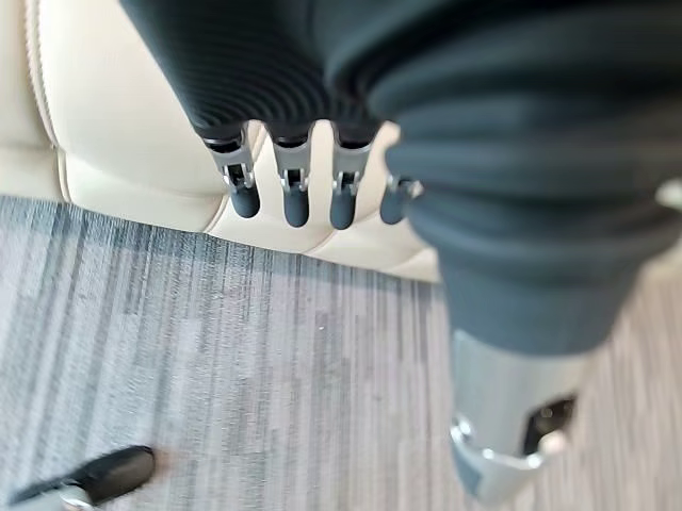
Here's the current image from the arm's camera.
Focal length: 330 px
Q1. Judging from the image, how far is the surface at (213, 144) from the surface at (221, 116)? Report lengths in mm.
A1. 33 mm

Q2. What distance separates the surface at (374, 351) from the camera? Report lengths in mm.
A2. 755 mm

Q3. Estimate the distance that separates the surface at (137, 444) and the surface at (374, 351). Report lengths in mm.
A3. 461 mm

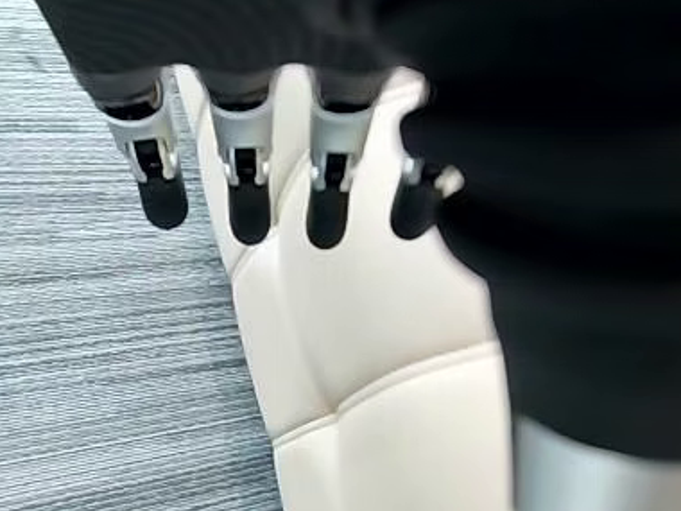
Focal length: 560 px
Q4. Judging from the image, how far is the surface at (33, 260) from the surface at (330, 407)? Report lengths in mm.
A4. 410 mm

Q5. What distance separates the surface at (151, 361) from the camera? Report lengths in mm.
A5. 607 mm

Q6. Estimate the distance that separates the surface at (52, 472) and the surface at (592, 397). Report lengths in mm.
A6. 599 mm

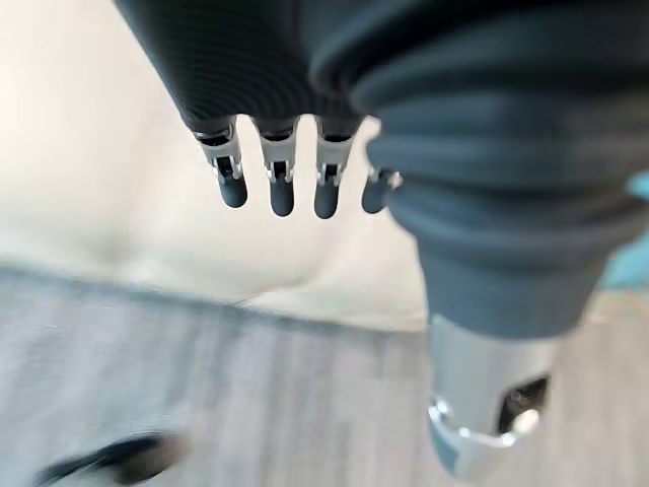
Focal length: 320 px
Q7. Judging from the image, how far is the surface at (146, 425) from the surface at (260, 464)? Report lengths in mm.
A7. 210 mm

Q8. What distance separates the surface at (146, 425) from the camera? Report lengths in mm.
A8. 494 mm

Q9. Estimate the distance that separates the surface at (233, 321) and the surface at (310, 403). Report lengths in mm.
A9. 236 mm

